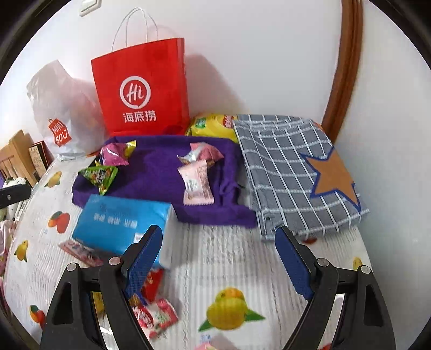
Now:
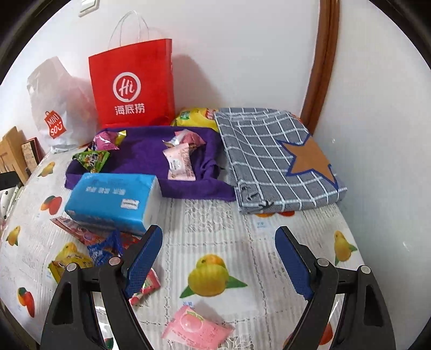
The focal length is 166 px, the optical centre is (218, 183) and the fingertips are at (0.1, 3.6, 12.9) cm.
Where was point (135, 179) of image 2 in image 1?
[147, 208]
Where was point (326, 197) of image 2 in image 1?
[348, 221]
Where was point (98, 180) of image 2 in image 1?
[106, 206]
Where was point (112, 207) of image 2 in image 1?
[124, 242]
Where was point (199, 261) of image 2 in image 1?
[218, 294]
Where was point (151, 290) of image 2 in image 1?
[169, 324]
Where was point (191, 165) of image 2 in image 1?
[210, 186]
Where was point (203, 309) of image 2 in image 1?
[221, 342]
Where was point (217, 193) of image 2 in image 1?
[238, 219]
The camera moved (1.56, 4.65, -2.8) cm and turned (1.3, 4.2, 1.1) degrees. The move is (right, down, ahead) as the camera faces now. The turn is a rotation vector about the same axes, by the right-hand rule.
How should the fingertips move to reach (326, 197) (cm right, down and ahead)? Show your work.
Match in image 1: (348, 221)
Lens distortion: too large to triangulate
Estimated depth ≈ 28.5 cm
Right of the camera ≈ 21.7 cm
Down from the camera ≈ 2.8 cm
From the fingertips = (right, down, depth) - fingertips = (21.7, 2.8, 28.5) - (0.1, 3.6, 12.9) = (21.6, -0.8, 15.6) cm
If I closed now, would that point be between the fingertips? no
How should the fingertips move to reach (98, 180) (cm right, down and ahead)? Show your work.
Match in image 1: (106, 206)
Lens distortion: too large to triangulate
Estimated depth ≈ 21.8 cm
Right of the camera ≈ -19.5 cm
Down from the camera ≈ -0.5 cm
From the fingertips = (right, down, depth) - fingertips = (-19.5, -0.5, 21.8) - (0.1, 3.6, 12.9) = (-19.6, -4.1, 8.9) cm
If I closed now, would that point be between the fingertips? no
